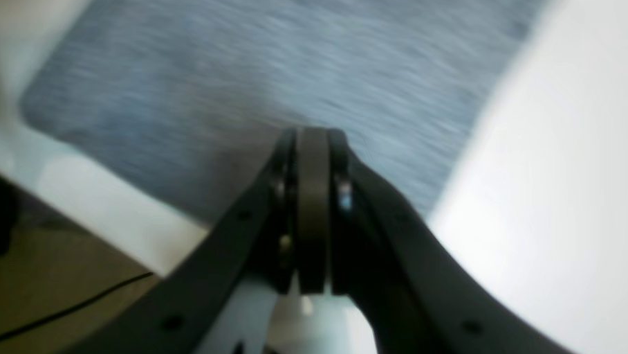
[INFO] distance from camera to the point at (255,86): 8.0 inches
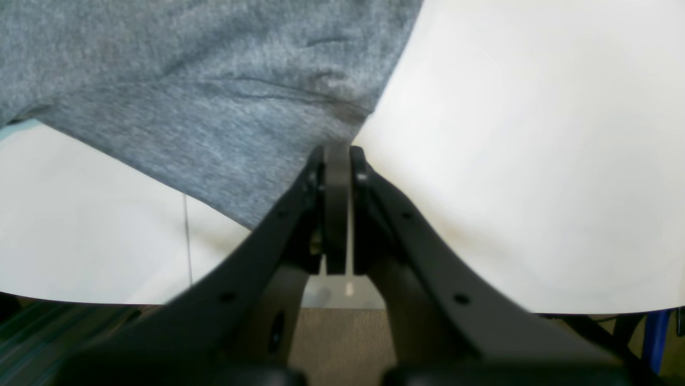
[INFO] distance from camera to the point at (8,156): 7.2 inches
